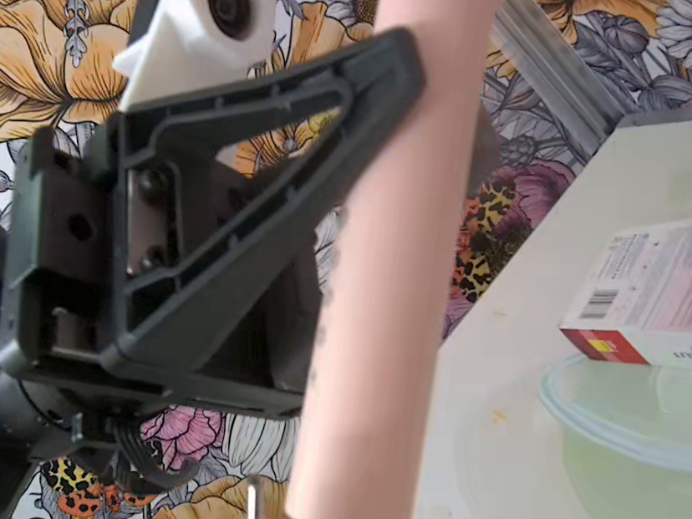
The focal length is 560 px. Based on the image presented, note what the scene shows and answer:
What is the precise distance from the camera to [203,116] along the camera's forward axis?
0.133 metres

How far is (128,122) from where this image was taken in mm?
142

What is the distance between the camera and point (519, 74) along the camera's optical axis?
2.380 ft

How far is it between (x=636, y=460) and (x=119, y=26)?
614mm

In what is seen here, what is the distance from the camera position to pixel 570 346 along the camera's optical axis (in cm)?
54.3

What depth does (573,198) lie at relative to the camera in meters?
0.688

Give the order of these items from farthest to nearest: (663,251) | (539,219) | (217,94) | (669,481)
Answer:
(539,219), (663,251), (669,481), (217,94)

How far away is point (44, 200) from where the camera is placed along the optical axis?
0.131m

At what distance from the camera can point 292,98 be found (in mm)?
121

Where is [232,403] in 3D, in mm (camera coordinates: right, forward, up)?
(-35, 161, -40)

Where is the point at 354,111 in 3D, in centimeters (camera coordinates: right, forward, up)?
(0.0, 11.5, 2.6)

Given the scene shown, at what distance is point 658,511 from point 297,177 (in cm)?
38.7

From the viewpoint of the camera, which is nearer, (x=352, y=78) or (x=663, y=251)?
(x=352, y=78)

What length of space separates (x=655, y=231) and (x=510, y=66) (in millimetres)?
298

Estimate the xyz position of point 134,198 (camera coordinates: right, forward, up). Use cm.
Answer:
(-5.3, 13.5, 1.4)

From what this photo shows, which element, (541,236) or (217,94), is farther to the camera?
(541,236)

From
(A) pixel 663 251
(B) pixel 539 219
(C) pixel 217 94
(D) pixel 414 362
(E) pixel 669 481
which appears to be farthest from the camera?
(B) pixel 539 219

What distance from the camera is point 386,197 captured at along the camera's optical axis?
0.113 m

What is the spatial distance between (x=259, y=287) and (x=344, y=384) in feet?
0.106

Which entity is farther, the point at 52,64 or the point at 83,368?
the point at 52,64

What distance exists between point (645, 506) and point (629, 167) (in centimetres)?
35.7

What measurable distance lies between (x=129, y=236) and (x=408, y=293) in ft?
0.223

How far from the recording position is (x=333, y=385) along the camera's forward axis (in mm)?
107
